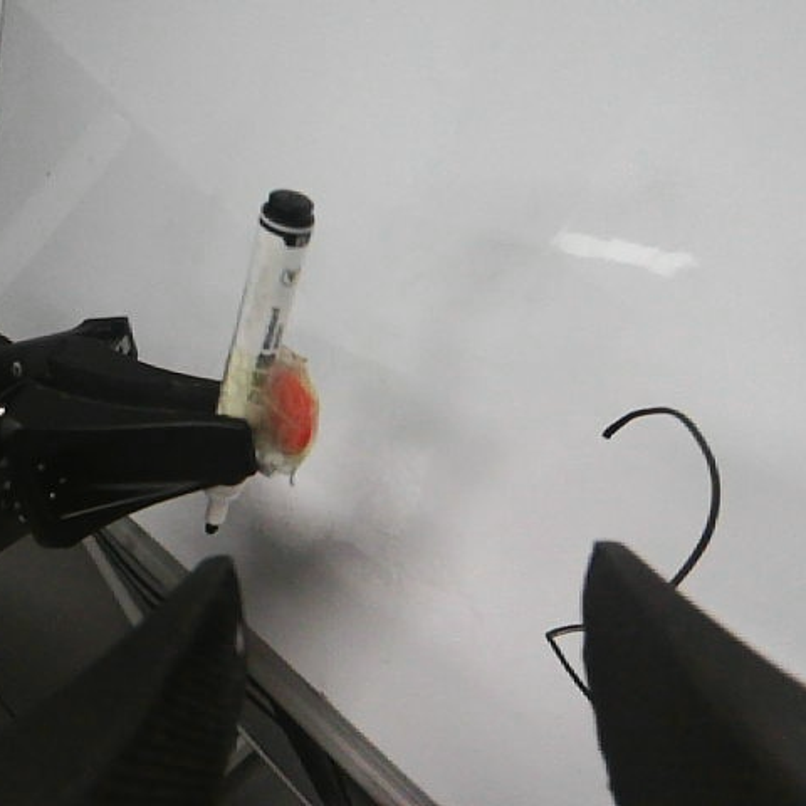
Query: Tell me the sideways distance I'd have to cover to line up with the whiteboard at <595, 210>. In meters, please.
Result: Roughly 0.066 meters right.
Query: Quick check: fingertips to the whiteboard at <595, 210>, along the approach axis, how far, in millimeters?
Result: Around 193 millimeters forward.
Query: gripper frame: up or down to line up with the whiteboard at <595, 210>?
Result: You'd move up.
